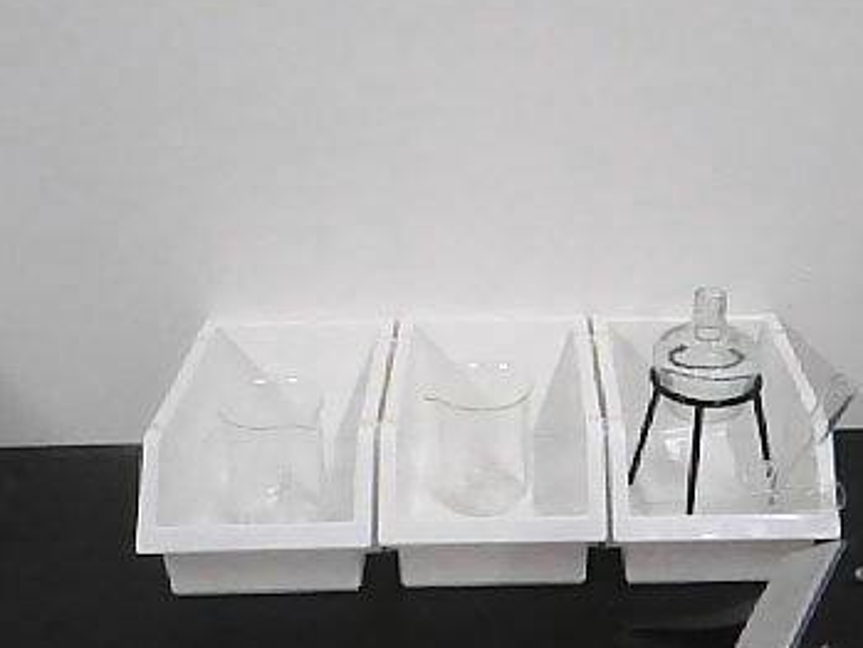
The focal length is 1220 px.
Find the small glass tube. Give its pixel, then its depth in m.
(822, 431), 0.837 m
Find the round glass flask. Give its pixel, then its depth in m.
(710, 357), 0.894 m
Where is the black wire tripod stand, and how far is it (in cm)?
(696, 429), 101.8 cm
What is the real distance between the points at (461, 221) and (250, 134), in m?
0.17
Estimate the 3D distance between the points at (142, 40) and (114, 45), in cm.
2.1
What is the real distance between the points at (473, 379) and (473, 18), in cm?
29.0
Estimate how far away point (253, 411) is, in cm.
99.8
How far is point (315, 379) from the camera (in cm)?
99.7
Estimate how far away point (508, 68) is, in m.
0.92
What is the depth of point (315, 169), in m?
0.94
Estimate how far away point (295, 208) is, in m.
0.95
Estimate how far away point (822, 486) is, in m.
0.83
